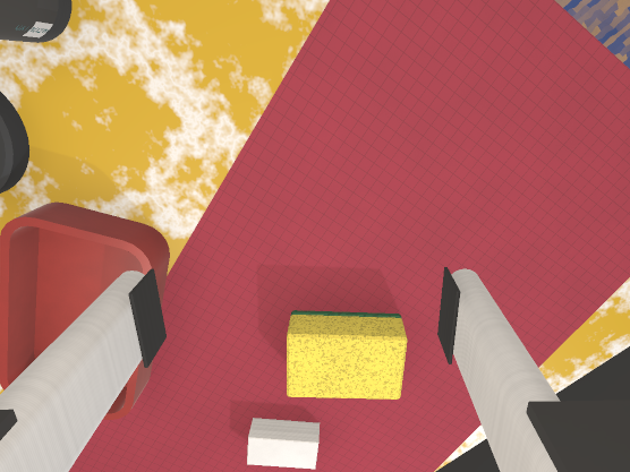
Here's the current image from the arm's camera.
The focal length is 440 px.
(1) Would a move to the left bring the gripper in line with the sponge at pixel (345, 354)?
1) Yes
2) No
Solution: 2
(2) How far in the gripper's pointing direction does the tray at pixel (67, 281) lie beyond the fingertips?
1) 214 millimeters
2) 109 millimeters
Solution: 1
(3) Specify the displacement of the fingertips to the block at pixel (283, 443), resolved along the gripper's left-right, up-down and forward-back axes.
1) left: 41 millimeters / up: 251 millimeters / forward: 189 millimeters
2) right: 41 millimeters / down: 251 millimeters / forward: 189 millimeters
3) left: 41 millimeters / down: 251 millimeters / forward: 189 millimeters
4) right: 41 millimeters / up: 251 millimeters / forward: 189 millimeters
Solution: 3
